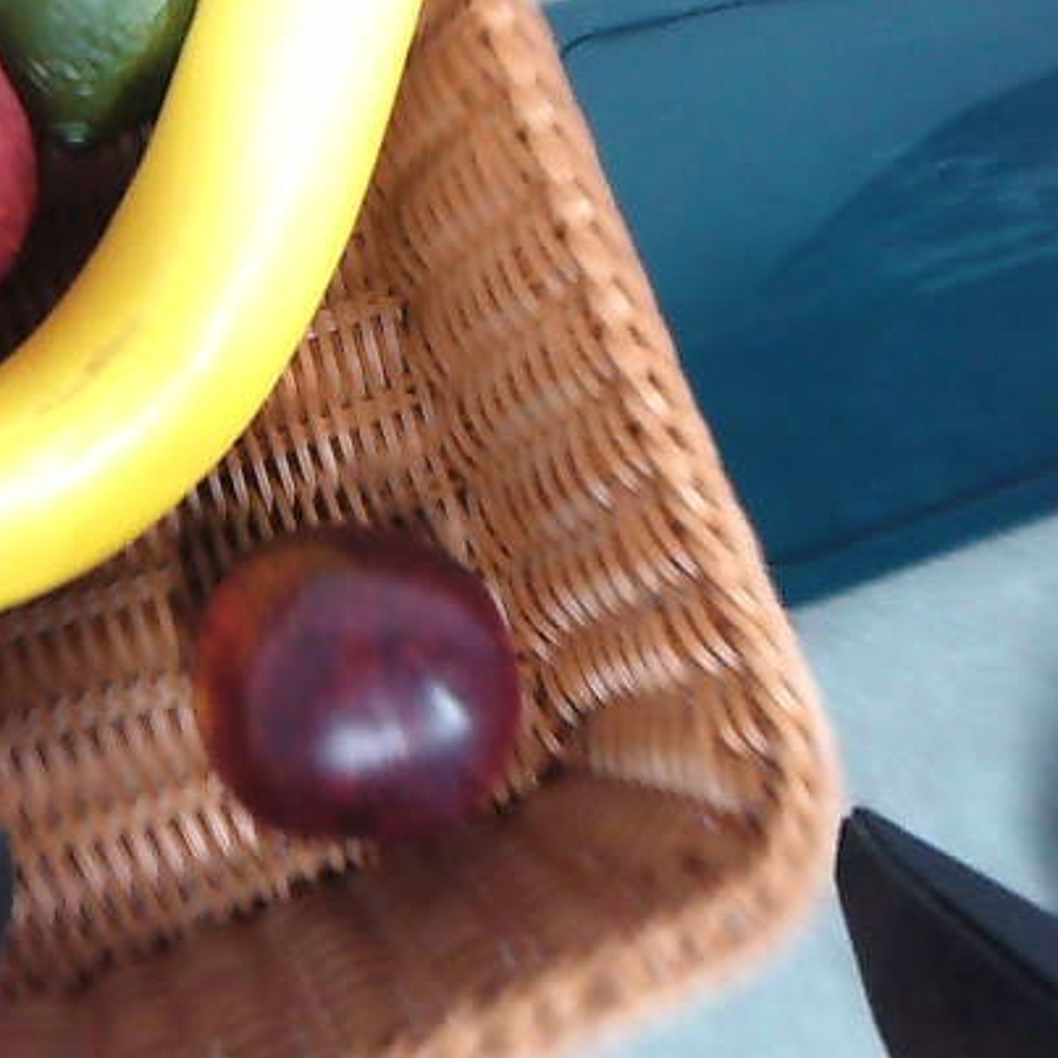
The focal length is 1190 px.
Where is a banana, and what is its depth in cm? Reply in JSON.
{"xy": [93, 381], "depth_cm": 22.1}
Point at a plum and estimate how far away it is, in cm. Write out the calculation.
Pixel: (353, 683)
Opposite edges: (195, 682), (521, 682)
Size in pixels = 521 - 195 = 326 px
True size: about 5.9 cm
Distance from the camera = focal length * true size / size in pixels = 1190 * 5.9 / 326 = 21.5 cm
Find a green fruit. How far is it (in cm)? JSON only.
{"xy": [93, 14], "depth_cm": 23.1}
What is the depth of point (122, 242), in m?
0.232
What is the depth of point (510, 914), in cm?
22.3
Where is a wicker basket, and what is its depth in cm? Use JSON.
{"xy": [673, 563], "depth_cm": 23.2}
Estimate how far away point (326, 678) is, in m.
0.201
